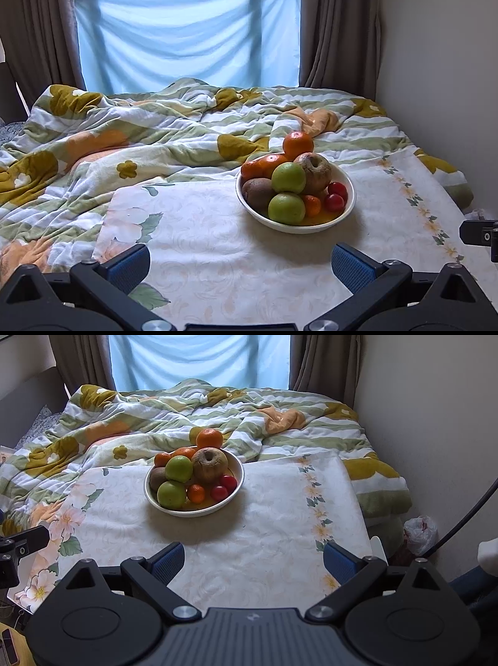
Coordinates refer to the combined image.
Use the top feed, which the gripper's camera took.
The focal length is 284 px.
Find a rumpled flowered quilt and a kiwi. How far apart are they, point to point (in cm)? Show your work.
Rumpled flowered quilt: pixel (88, 160), depth ≈ 85.0 cm
Kiwi: pixel (257, 191), depth ≈ 43.0 cm
Gap across the image ≈ 53.9 cm
Depth gap = 85.0 - 43.0 = 42.0 cm
Straight-line distance = sqrt(gap across the image^2 + depth gap^2) = sqrt(53.9^2 + 42.0^2) = 68.3 cm
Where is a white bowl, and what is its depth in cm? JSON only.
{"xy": [348, 209], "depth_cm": 40.0}
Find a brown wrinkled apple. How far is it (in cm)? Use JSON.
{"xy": [317, 171], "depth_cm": 43.7}
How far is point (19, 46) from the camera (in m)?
1.067
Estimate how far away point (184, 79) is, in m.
1.401
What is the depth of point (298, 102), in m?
1.255
